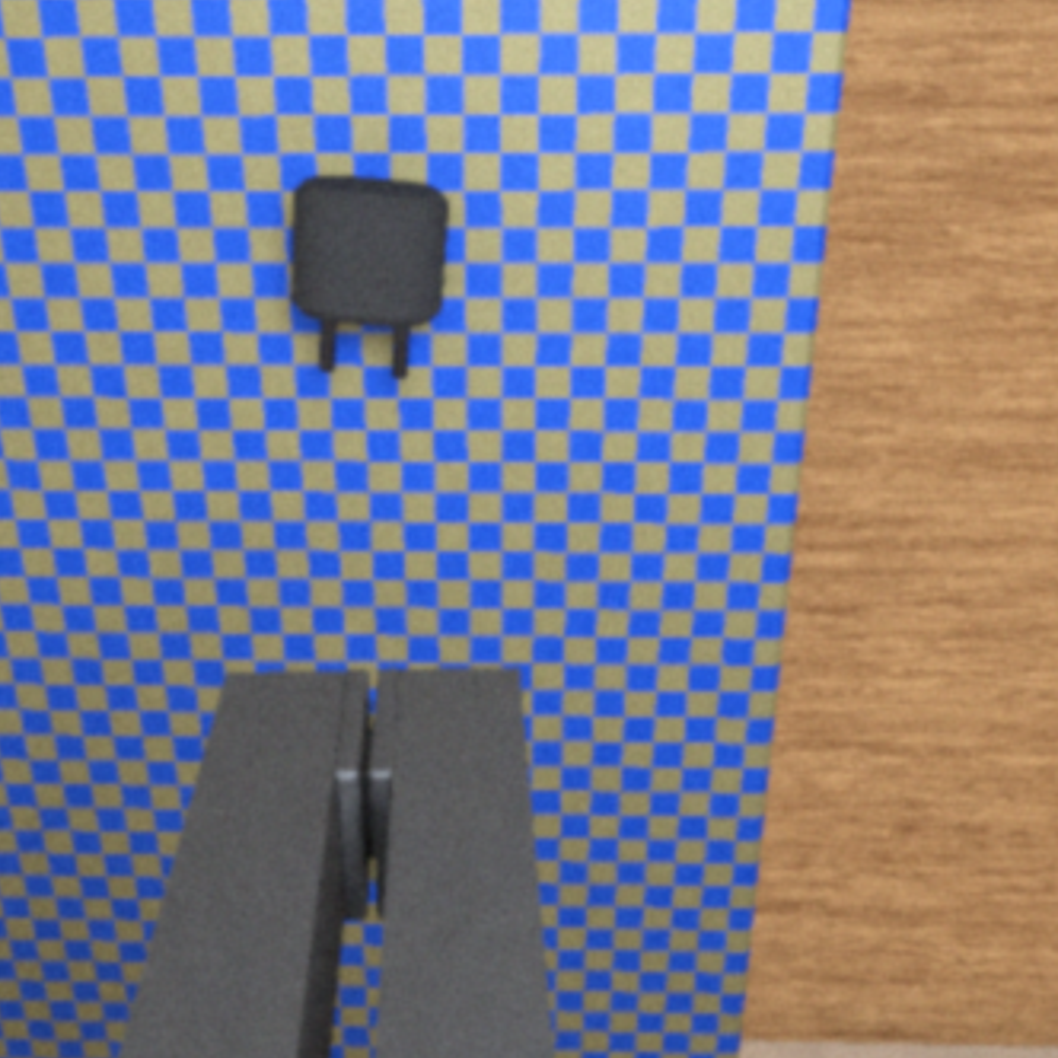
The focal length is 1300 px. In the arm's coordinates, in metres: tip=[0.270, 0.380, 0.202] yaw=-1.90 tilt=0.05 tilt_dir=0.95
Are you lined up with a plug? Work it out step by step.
Plug: at (368, 256)
Going straight down, the gripper lands at: (460, 264)
Offset right in the image ≈ -0.021 m
Offset up in the image ≈ 0.008 m
Image right, in the arm's axes = (cos(yaw), sin(yaw)) = (cos(-1.90), sin(-1.90)) = (-0.323, -0.946)
Image up, in the arm's axes = (-sin(yaw), cos(yaw)) = (0.946, -0.323)
Move = offset right × image right + offset up × image up = -0.021 × (-0.323, -0.946) + 0.008 × (0.946, -0.323) = (0.014, 0.017) m
Goal = tip + move = (0.270, 0.380) + (0.014, 0.017) = (0.284, 0.397) m
Distance to move = √(0.014² + 0.017²) = 0.022 m
Lined up (within 0.02 m)? 0.022 ≥ 0.02, so no
